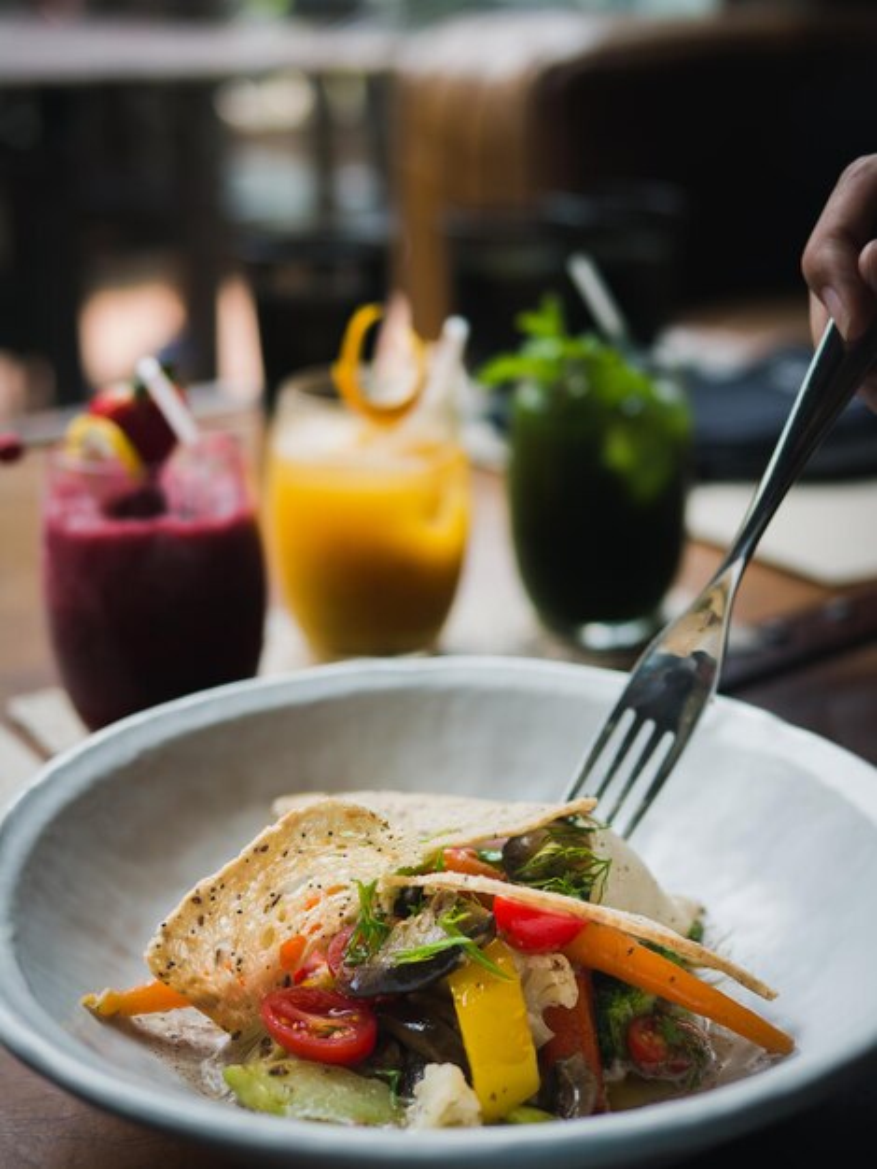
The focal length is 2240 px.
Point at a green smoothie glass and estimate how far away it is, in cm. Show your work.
Pixel: (594, 482)
Edge pixels: (553, 303), (616, 650)
Size in the image = √((616 - 553)² + (650 - 303)²) = 353 px
Real size ≈ 13.7 cm
Depth = focal length × real size / size in the image = 2240 × 13.7 / 353 = 86.9 cm
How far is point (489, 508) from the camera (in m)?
1.065
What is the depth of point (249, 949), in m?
0.584
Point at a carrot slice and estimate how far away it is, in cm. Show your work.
Pixel: (670, 983)
Edge pixels: (579, 936), (793, 1046)
Size in the image = √((793 - 579)² + (1046 - 936)²) = 241 px
Real size ≈ 6.1 cm
Depth = focal length × real size / size in the image = 2240 × 6.1 / 241 = 56.7 cm
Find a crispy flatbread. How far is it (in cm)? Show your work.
Pixel: (331, 876)
Edge pixels: (163, 921), (633, 854)
Size in the image = √((633 - 163)² + (921 - 854)²) = 475 px
Real size ≈ 12.7 cm
Depth = focal length × real size / size in the image = 2240 × 12.7 / 475 = 59.9 cm
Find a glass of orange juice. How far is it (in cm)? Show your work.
Pixel: (366, 521)
Edge pixels: (329, 372), (392, 652)
Size in the image = √((392 - 329)² + (652 - 372)²) = 287 px
Real size ≈ 11.1 cm
Depth = focal length × real size / size in the image = 2240 × 11.1 / 287 = 86.6 cm
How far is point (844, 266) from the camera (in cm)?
66.6
